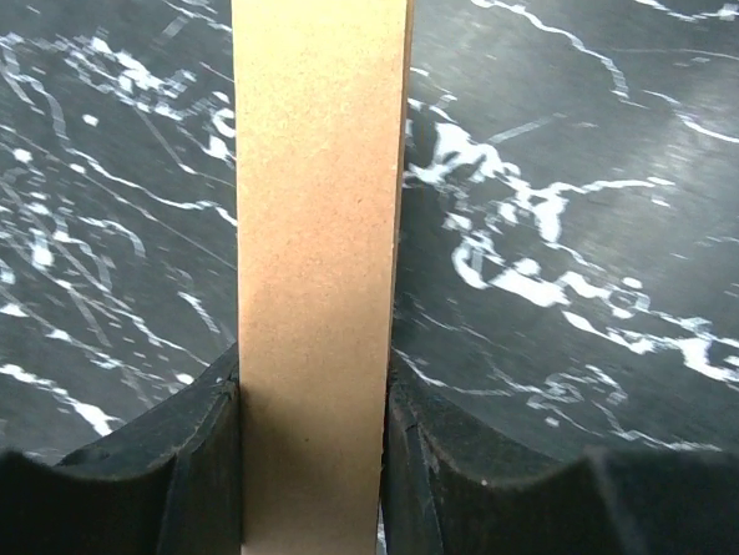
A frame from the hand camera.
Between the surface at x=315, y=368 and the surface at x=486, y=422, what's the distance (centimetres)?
It comes to 17.5 cm.
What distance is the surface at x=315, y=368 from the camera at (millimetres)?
I'd estimate 107 mm.
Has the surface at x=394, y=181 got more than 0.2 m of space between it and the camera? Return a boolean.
False
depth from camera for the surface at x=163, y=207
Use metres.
Somewhere near 0.271 m.
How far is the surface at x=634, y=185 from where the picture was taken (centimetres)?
Roughly 23.3 cm from the viewpoint.
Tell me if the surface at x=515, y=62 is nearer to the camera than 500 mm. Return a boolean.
True
